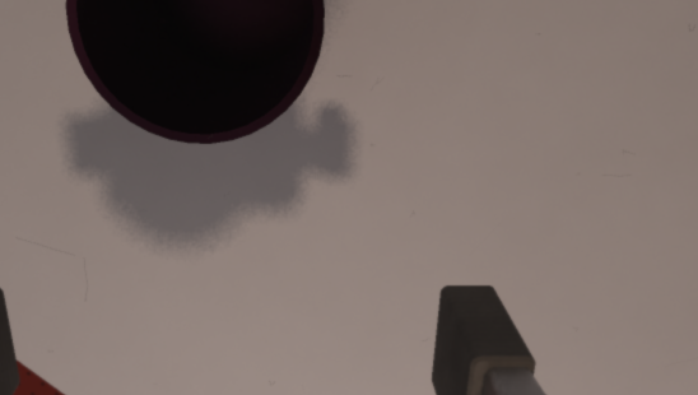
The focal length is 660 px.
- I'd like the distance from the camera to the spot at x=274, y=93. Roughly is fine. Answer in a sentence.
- Seen from the camera, the spot at x=274, y=93 lies at a depth of 21cm.
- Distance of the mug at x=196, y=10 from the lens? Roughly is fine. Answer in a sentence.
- Measured from the camera, the mug at x=196, y=10 is 27cm away.
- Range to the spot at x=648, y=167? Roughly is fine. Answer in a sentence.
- From where the picture was taken, the spot at x=648, y=167 is about 31cm away.
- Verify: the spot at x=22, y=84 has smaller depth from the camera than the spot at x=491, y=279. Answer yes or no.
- Yes.
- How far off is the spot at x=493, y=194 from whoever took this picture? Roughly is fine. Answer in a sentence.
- The camera depth at the spot at x=493, y=194 is 31cm.
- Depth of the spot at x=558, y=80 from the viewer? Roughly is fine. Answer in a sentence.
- The camera is separated from the spot at x=558, y=80 by 29cm.
